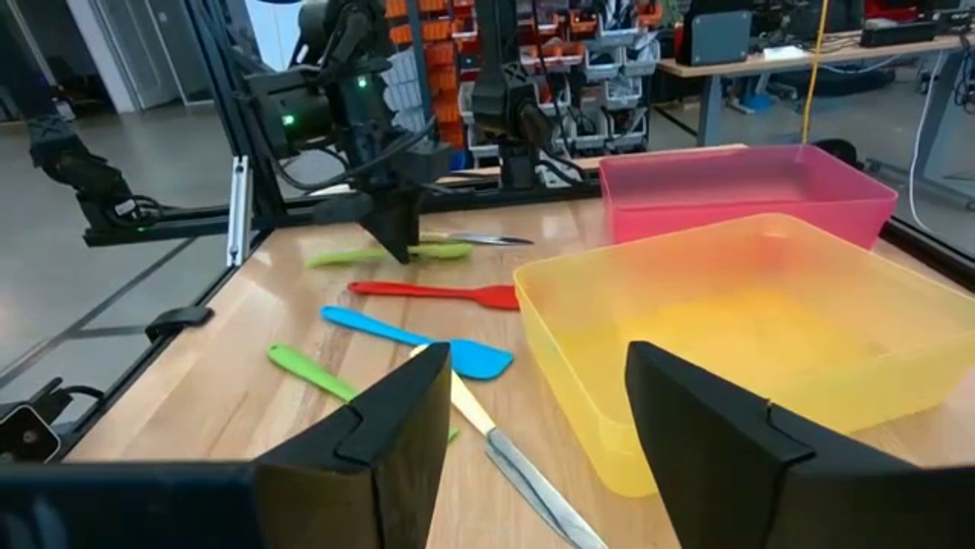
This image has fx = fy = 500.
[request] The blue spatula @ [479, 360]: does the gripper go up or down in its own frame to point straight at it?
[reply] down
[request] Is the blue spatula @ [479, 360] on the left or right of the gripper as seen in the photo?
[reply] left
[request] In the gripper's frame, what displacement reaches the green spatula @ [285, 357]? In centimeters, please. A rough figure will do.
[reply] left 19, down 16, forward 28
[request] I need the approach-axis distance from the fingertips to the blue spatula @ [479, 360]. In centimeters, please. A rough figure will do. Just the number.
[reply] 25
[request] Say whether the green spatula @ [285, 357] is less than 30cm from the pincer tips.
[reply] no
